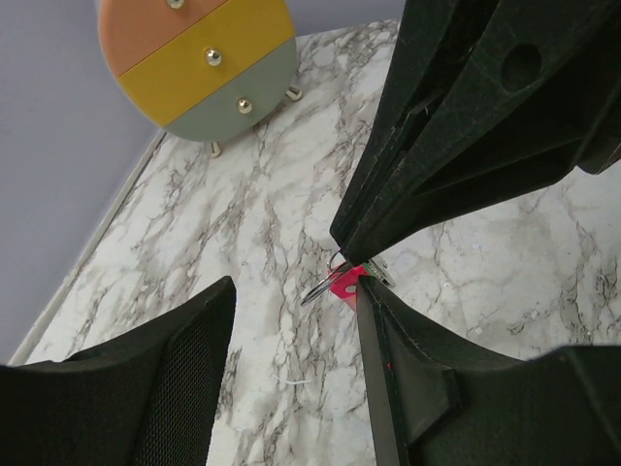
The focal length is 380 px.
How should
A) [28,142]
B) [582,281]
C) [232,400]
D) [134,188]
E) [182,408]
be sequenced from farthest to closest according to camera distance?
[134,188], [28,142], [232,400], [582,281], [182,408]

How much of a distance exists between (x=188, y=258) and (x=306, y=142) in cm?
22.4

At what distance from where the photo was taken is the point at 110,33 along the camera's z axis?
1.363 feet

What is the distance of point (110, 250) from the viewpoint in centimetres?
57.1

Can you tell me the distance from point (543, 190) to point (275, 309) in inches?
11.57

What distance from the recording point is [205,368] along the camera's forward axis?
101 mm

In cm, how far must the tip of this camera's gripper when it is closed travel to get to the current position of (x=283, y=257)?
29.2

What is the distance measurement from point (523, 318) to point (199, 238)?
388 millimetres

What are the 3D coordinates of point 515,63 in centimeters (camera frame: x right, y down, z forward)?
(4.2, -3.6, 7.8)

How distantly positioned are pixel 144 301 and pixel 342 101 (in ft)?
1.263

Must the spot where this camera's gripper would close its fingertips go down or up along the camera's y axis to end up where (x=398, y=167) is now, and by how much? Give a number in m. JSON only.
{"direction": "up", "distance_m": 0.038}

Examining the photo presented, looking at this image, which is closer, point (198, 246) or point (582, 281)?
point (582, 281)

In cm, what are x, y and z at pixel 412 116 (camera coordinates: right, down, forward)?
(2.6, -3.2, 9.9)

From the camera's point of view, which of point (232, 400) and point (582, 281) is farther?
point (232, 400)

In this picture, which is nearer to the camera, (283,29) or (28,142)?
(283,29)

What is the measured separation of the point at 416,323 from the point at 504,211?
1.051 feet

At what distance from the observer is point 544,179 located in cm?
12.4

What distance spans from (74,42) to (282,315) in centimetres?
53.4

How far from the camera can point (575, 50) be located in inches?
2.73

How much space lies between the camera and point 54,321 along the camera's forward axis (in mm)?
534

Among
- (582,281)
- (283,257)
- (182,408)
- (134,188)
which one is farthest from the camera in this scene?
(134,188)

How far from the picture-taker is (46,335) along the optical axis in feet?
1.728

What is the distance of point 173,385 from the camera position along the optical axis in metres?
0.078

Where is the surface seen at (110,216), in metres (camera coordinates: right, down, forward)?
(-0.339, -0.035, 0.629)

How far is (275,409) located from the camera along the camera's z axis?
351mm

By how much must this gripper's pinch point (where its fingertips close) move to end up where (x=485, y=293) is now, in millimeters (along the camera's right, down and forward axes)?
(159, 31, 186)

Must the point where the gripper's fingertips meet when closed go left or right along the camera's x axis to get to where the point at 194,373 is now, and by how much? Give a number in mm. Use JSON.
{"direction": "left", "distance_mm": 22}
